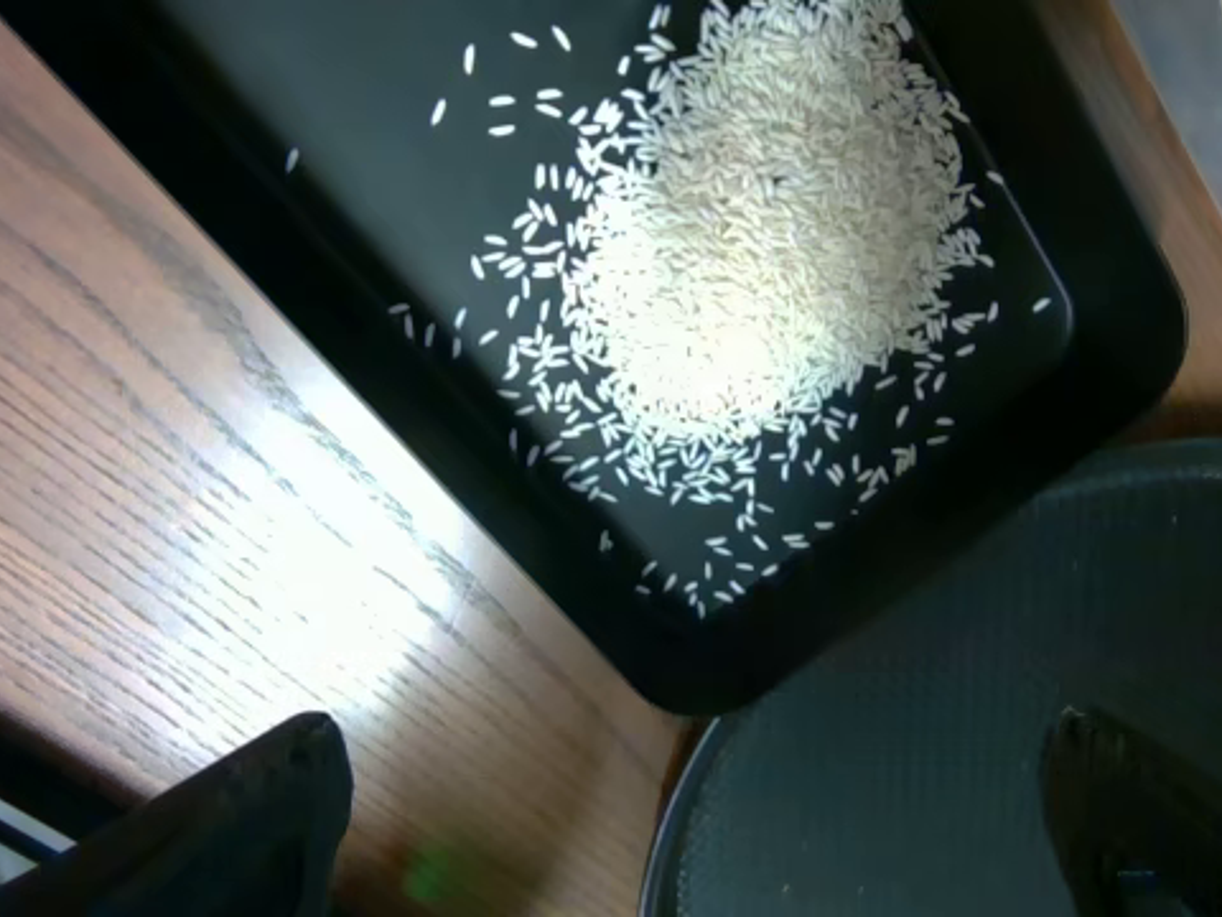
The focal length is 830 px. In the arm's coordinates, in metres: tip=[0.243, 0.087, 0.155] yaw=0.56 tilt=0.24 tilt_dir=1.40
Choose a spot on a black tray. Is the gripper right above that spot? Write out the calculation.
Black tray: at (344, 258)
Going straight down, the gripper lands at: (612, 419)
Error right in the picture ≈ -0.073 m
Error up in the picture ≈ 0.048 m
Picture right, in the arm's axes = (cos(yaw), sin(yaw)) = (cos(0.56), sin(0.56)) = (0.847, 0.531)
Picture up, in the arm's axes = (-sin(yaw), cos(yaw)) = (-0.531, 0.847)
Move = error right * picture right + error up * picture up = -0.073 * (0.847, 0.531) + 0.048 * (-0.531, 0.847) = (-0.087, 0.002) m
Goal = tip + move = (0.243, 0.087) + (-0.087, 0.002) = (0.156, 0.089) m
Distance to move = sqrt((-0.087)^2 + 0.002^2) = 0.087 m
Lined up (within 0.02 m)? 0.087 >= 0.02, so no
